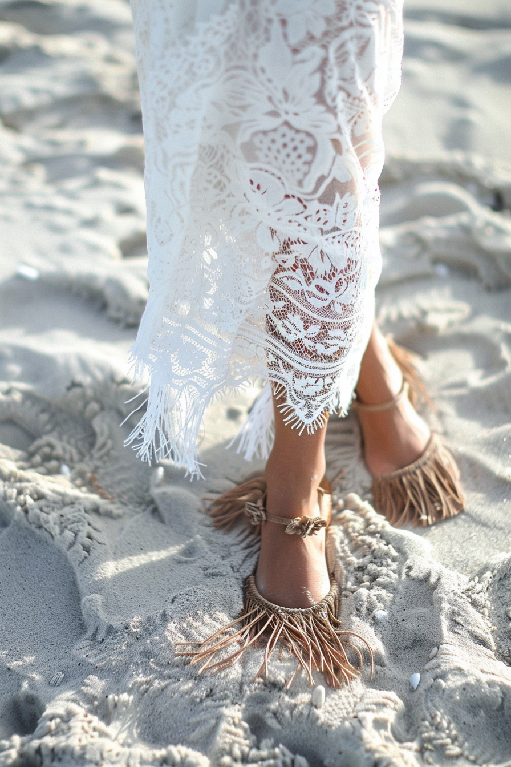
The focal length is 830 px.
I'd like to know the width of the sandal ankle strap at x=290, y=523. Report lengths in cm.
1.4
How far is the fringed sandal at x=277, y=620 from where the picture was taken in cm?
79.6
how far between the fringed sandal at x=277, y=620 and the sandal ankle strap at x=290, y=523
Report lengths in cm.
9.4
